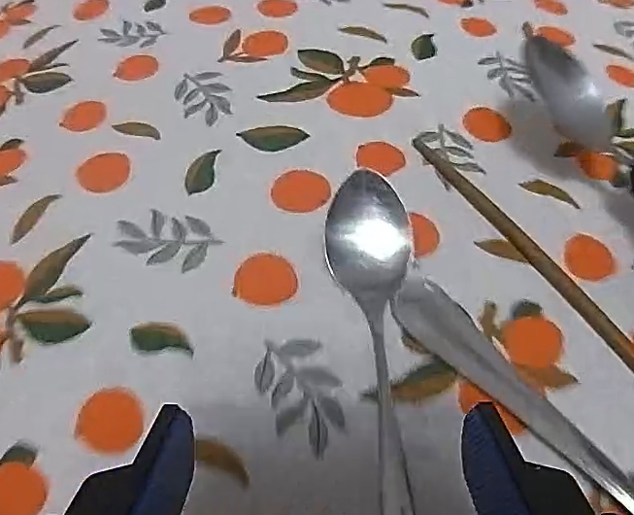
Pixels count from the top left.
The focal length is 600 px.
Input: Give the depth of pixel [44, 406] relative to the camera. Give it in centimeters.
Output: 17 centimeters.
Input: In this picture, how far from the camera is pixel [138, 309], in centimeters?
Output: Around 19 centimeters.
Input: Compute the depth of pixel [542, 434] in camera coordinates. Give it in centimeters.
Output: Somewhere near 16 centimeters.
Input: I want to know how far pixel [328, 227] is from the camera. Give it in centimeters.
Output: Estimated at 19 centimeters.
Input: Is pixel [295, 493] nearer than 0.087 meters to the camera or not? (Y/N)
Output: N
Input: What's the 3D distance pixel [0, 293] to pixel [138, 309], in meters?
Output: Somewhere around 0.05 meters.
